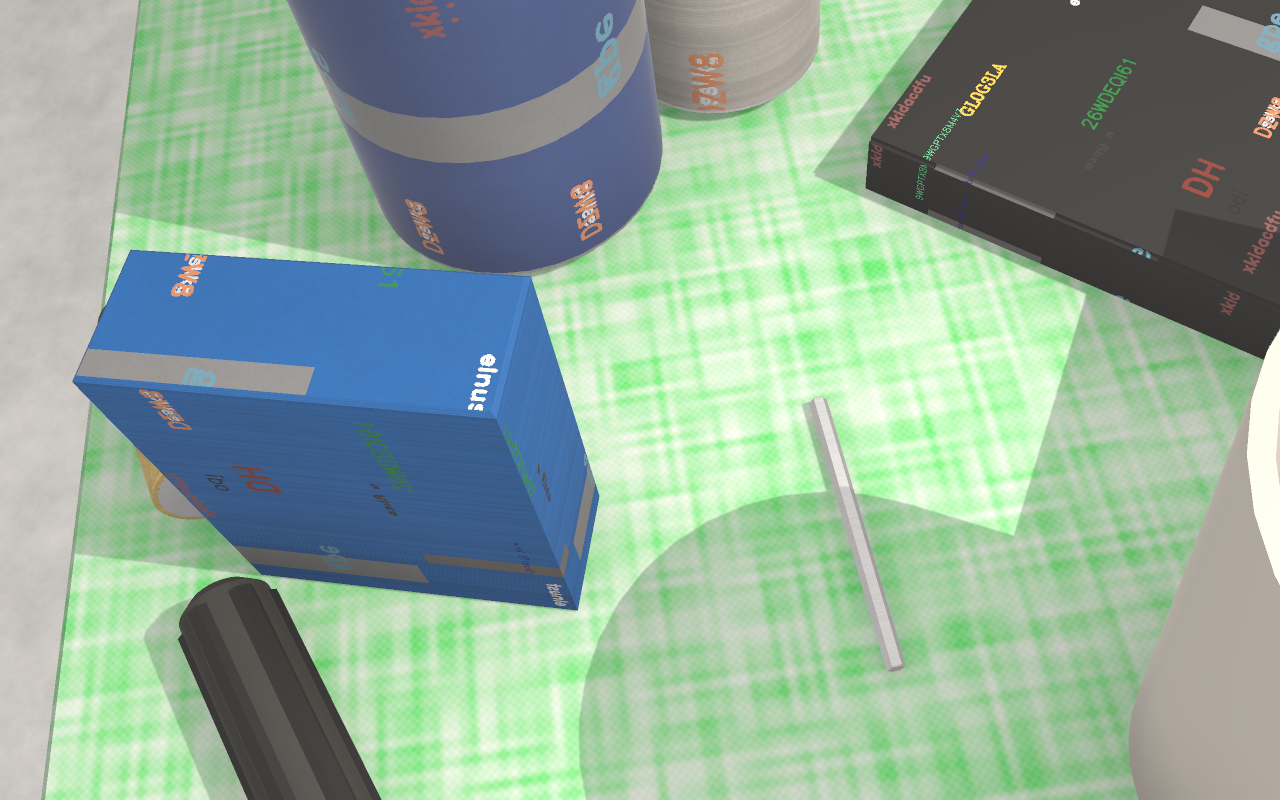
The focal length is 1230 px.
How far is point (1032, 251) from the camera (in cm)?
28.4
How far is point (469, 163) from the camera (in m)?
0.261
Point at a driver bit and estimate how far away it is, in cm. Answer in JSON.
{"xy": [857, 537], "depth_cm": 25.3}
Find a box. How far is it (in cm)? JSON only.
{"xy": [355, 420], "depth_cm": 19.2}
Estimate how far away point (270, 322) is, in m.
0.197
